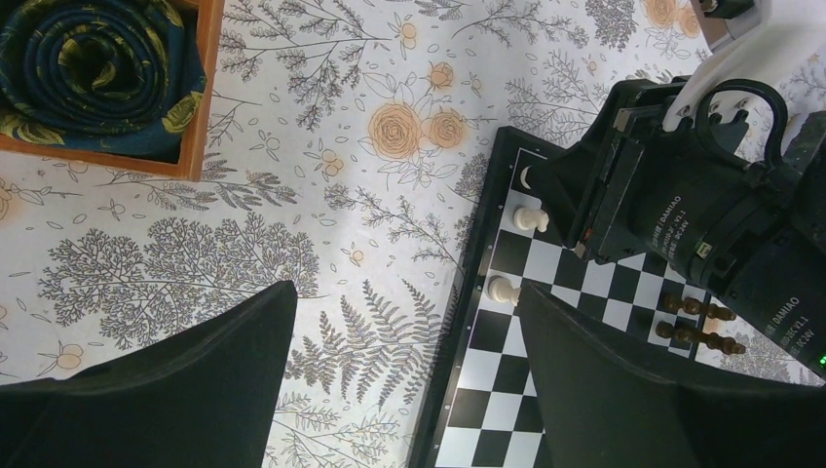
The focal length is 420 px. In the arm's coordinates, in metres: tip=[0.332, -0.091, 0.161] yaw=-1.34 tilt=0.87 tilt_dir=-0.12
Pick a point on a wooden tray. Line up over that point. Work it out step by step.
Wooden tray: pixel (184, 170)
Where the gripper would land: (327, 249)
Gap right in the image ≈ -0.081 m
Gap up in the image ≈ 0.049 m
Image right, in the arm's axes = (cos(yaw), sin(yaw)) = (cos(-1.34), sin(-1.34)) = (0.229, -0.973)
Image up, in the arm's axes = (-sin(yaw), cos(yaw)) = (0.973, 0.229)
Move = gap right × image right + gap up × image up = -0.081 × (0.229, -0.973) + 0.049 × (0.973, 0.229) = (0.029, 0.090) m
Goal = tip + move = (0.332, -0.091) + (0.029, 0.090) = (0.361, -0.001) m
Distance to move = √(0.029² + 0.090²) = 0.095 m
Lined up before the move (within 0.02 m)? 0.095 ≥ 0.02, so no
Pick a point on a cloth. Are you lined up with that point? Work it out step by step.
Cloth: pixel (104, 80)
Where the gripper would land: (327, 249)
Gap right in the image ≈ -0.115 m
Gap up in the image ≈ 0.092 m
Image right, in the arm's axes = (cos(yaw), sin(yaw)) = (cos(-1.34), sin(-1.34)) = (0.229, -0.973)
Image up, in the arm's axes = (-sin(yaw), cos(yaw)) = (0.973, 0.229)
Move = gap right × image right + gap up × image up = -0.115 × (0.229, -0.973) + 0.092 × (0.973, 0.229) = (0.063, 0.133) m
Goal = tip + move = (0.332, -0.091) + (0.063, 0.133) = (0.395, 0.042) m
Distance to move = √(0.063² + 0.133²) = 0.147 m
Lined up (within 0.02 m)? 0.147 ≥ 0.02, so no
